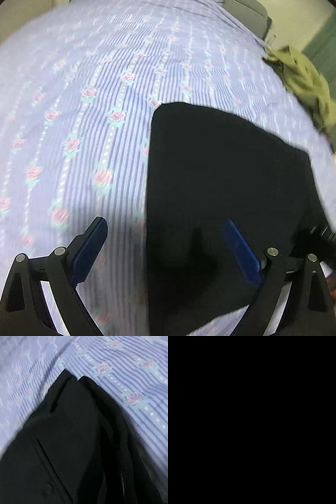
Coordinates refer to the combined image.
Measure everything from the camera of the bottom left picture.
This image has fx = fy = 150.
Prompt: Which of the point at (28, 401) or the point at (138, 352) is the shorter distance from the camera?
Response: The closer one is the point at (138, 352).

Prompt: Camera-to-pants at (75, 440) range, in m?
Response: Close to 0.184 m.

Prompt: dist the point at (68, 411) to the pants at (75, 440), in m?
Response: Straight line: 0.046 m.

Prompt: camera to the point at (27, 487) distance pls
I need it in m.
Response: Somewhere near 0.204 m.

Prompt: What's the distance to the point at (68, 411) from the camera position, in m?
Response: Roughly 0.207 m from the viewpoint.

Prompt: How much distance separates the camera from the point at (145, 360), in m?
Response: Approximately 0.188 m.

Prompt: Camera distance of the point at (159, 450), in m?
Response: 0.132 m.

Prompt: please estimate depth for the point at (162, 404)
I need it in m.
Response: 0.150 m from the camera.

